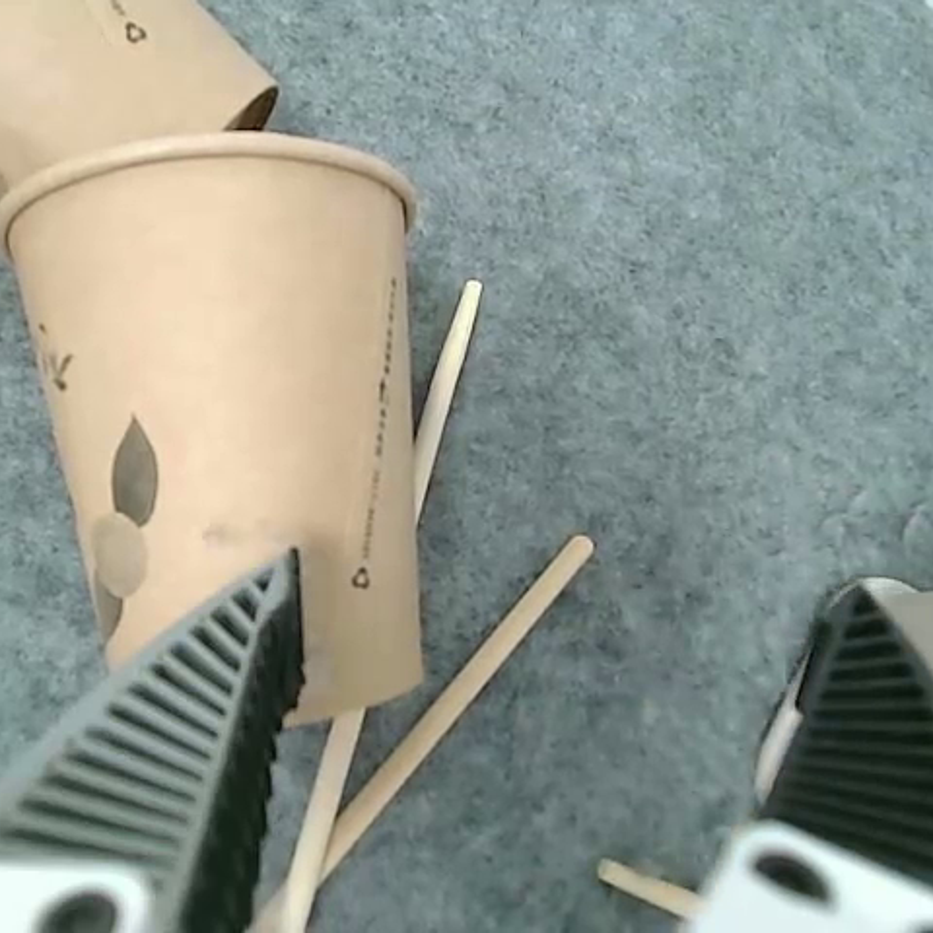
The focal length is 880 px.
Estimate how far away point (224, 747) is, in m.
0.086
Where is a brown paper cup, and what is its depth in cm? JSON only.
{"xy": [212, 280], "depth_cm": 13.1}
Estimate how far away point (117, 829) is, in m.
0.077
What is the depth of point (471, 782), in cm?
19.0
